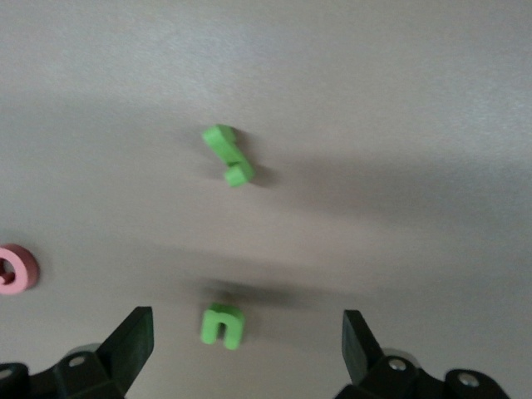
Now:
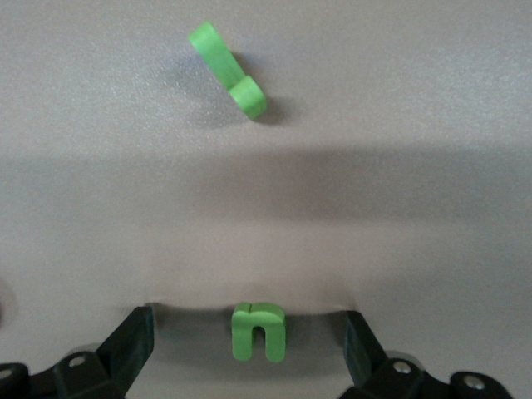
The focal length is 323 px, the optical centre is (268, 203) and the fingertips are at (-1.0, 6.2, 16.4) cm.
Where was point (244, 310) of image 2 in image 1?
[214, 310]
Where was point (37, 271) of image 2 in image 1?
[69, 252]
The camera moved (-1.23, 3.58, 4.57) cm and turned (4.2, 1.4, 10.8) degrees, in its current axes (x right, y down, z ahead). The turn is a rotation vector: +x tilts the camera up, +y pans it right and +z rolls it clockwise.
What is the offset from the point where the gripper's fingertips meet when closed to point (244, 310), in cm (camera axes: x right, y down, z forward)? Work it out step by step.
Match in image 1: (214, 310)
Lens distortion: small
Without the rotation = (214, 310) rotated by (-4.2, -1.4, -10.8) degrees = (228, 347)
Parallax in y = 347 - 310 = 37 px
Pixels from centre = 347 - 203 = 144 px
Depth = (focal length * move down - pixels from centre * move ahead) / parallax = (323 * 3.58 - 144 * 4.57) / 37 = (1156.34 - 658.08) / 37 = 498.26 / 37 = 13.5 cm
Right of the camera = (x - centre x) * depth / focal length = (244 - 268) * 13.5 / 323 = -1.0 cm
Down from the camera = (y - centre y) * depth / focal length = (310 - 203) * 13.5 / 323 = 4.5 cm
Offset = (right, down, depth) - fingertips = (-1.0, 4.5, 13.5) - (-1.0, 6.2, 16.4) = (0.0, -1.7, -2.9) cm
Between the fingers? no
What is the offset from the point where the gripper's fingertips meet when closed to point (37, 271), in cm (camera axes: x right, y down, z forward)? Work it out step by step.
Match in image 1: (69, 252)
Lens distortion: small
Without the rotation = (69, 252) rotated by (-4.2, -1.4, -10.8) degrees = (70, 316)
Parallax in y = 316 - 271 = 45 px
Pixels from centre = 316 - 203 = 113 px
Depth = (focal length * move down - pixels from centre * move ahead) / parallax = (323 * 3.58 - 113 * 4.57) / 45 = (1156.34 - 516.41) / 45 = 639.93 / 45 = 14.2 cm
Right of the camera = (x - centre x) * depth / focal length = (37 - 268) * 14.2 / 323 = -10.2 cm
Down from the camera = (y - centre y) * depth / focal length = (271 - 203) * 14.2 / 323 = 3.0 cm
Offset = (right, down, depth) - fingertips = (-10.2, 3.0, 14.2) - (-1.0, 6.2, 16.4) = (-9.2, -3.2, -2.2) cm
Between the fingers? no
